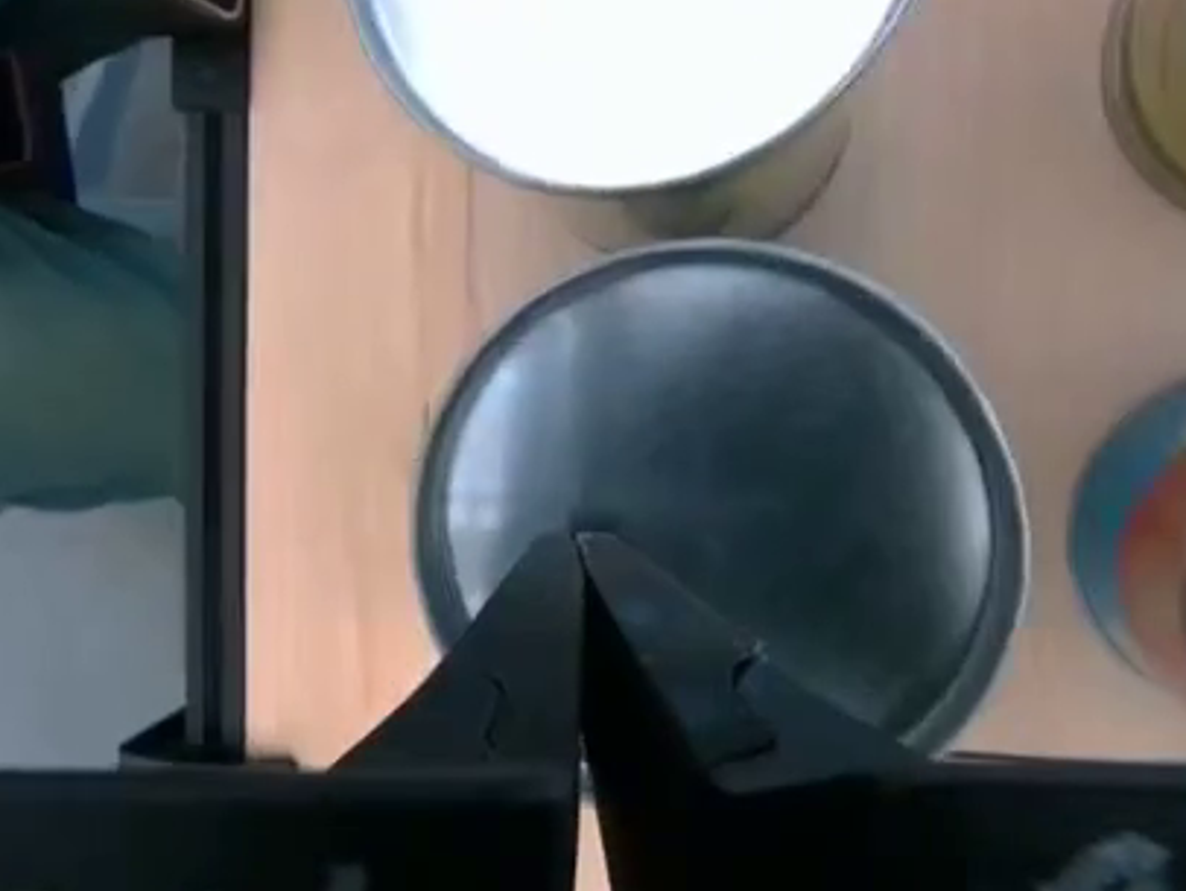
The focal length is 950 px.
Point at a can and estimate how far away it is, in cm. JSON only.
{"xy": [626, 24], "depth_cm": 10.6}
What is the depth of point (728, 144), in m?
0.104
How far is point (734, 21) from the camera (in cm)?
10.3
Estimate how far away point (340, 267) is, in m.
0.267
